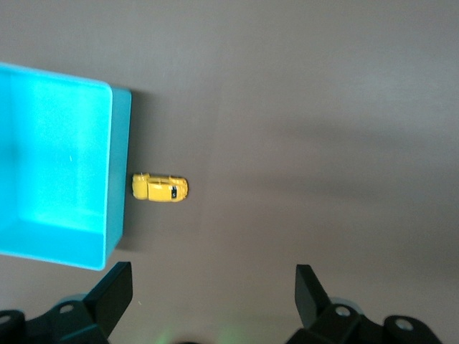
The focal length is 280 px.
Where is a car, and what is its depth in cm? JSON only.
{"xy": [161, 189], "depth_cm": 51.8}
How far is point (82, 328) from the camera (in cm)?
8.9
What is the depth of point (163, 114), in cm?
50.6
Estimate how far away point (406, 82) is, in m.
0.475
